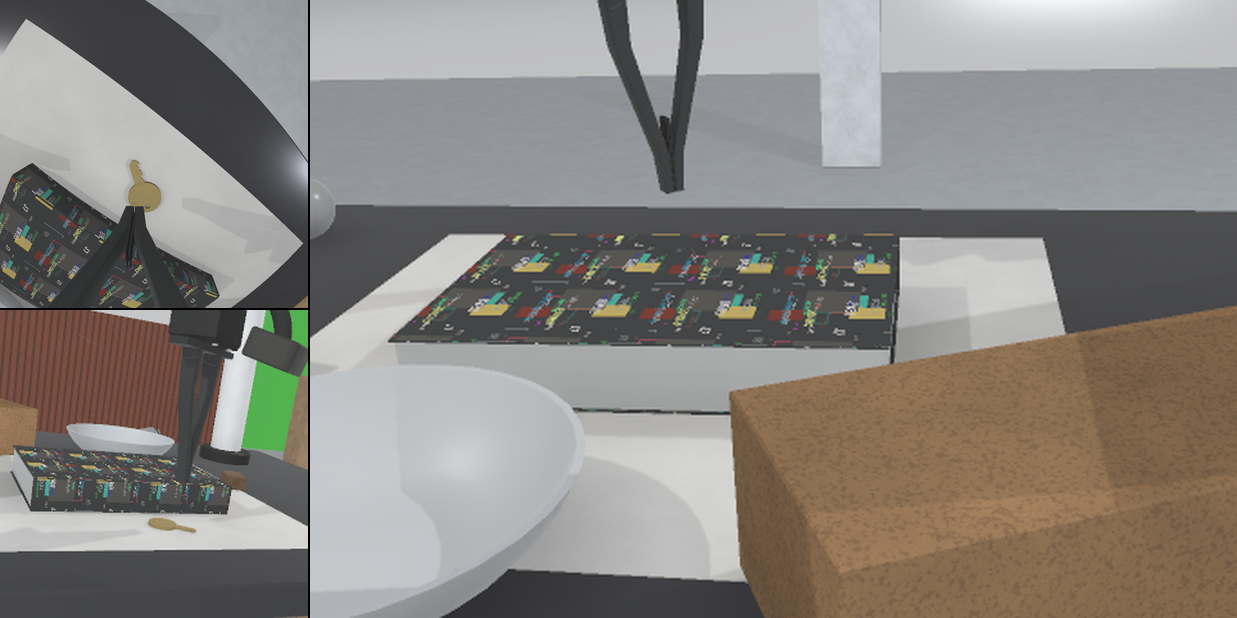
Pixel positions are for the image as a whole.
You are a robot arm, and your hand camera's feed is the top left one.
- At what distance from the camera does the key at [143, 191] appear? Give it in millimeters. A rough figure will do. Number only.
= 161
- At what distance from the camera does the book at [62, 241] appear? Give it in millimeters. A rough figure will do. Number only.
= 139
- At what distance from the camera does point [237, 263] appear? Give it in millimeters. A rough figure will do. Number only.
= 190
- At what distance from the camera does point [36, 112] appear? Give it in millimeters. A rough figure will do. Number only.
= 146
